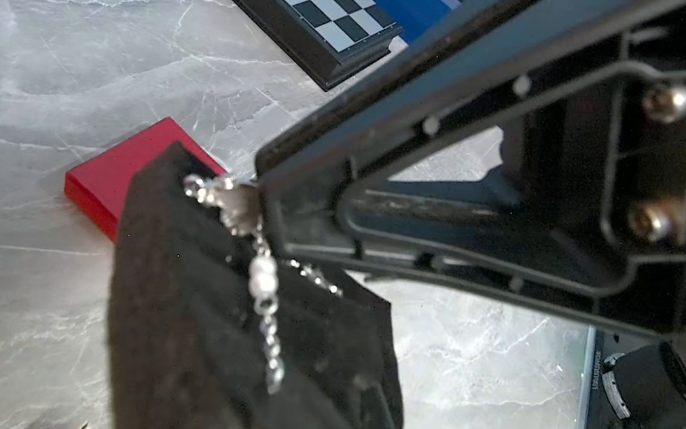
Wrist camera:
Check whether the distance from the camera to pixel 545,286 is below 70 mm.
nope

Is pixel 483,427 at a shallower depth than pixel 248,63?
yep

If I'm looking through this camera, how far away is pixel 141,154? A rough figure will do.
320 mm

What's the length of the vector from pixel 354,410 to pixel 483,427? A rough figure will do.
335 mm

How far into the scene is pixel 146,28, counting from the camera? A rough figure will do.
408 mm

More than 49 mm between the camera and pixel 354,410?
yep

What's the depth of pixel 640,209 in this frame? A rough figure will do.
81 mm

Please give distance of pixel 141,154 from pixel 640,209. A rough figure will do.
310 mm

